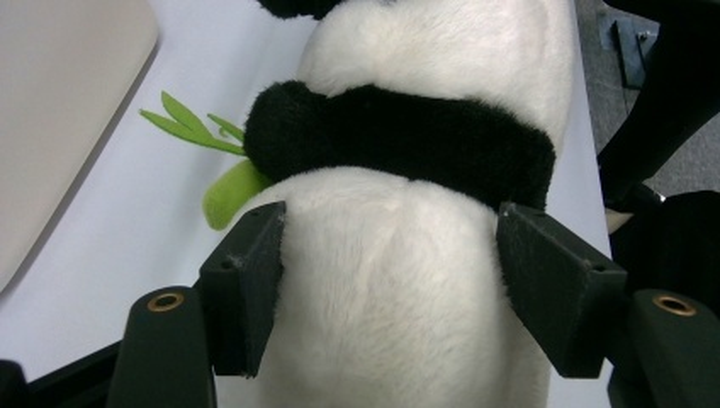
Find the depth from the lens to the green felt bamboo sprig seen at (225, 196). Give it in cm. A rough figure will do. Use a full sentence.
From the viewpoint of this photo, the green felt bamboo sprig seen at (225, 196) is 12 centimeters away.
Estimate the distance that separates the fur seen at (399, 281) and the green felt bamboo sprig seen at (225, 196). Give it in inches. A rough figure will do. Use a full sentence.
A string stretched from the fur seen at (399, 281) to the green felt bamboo sprig seen at (225, 196) would measure 3 inches.
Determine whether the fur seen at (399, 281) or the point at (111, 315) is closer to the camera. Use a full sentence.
Depth-wise, of the fur seen at (399, 281) and the point at (111, 315), the nearer is the fur seen at (399, 281).
